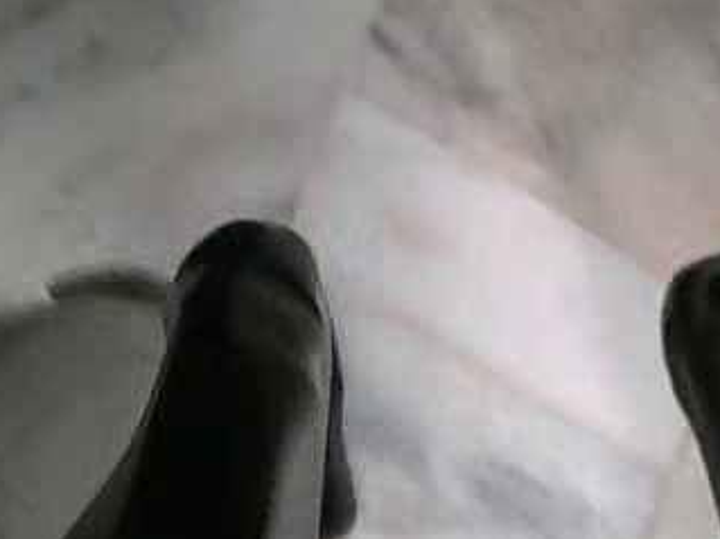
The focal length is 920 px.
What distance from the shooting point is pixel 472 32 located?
63.1 cm

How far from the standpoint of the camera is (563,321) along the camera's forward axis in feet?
2.032

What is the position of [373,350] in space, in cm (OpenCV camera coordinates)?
(0.9, 5.7, 62.6)

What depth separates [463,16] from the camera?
0.632 m

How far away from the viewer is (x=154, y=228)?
0.640 meters

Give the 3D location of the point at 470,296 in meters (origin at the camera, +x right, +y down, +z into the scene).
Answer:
(0.076, 0.019, 0.623)

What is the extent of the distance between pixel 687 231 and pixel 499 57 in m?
0.174

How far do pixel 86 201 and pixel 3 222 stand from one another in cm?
6.2

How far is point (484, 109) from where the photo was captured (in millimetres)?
628

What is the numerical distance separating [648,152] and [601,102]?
0.047 m

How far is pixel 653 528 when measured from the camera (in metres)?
0.611

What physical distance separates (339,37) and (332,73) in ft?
0.083

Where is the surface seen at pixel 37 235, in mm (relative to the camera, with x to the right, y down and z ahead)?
(-226, -23, 647)

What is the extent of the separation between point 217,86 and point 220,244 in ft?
1.839

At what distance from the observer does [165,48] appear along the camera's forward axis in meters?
0.643

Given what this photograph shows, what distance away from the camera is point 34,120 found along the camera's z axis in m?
0.649

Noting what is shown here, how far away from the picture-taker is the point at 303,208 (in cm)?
63.3

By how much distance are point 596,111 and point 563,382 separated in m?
0.186
